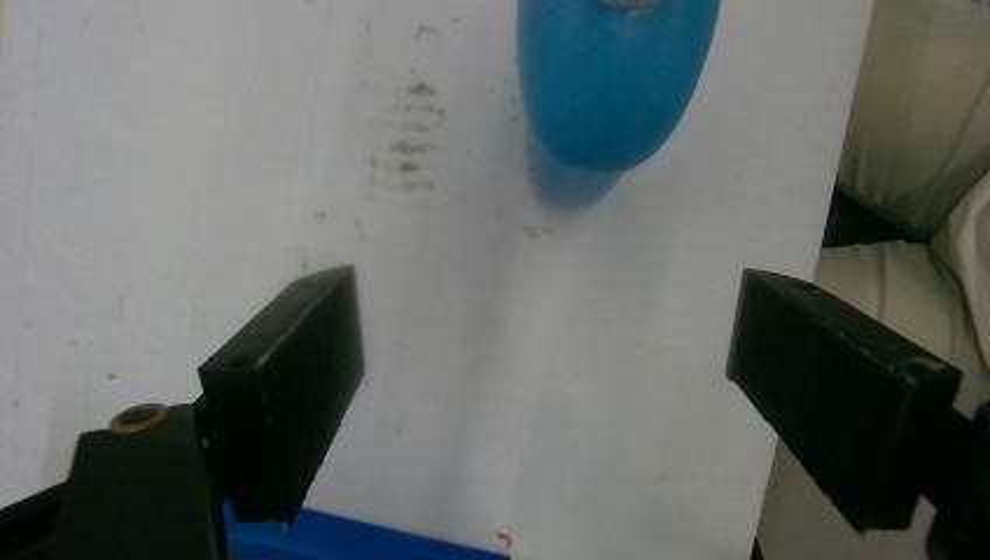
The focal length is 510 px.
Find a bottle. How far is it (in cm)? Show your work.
Location: (615, 80)
Edge pixels: (524, 86), (694, 86)
Apparent span = 694 - 524 = 170 px
True span: about 4.7 cm
Depth = focal length * true span / apparent span = 510 * 4.7 / 170 = 14.1 cm
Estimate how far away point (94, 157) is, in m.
0.311
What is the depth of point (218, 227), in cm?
30.8
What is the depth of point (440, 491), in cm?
30.9
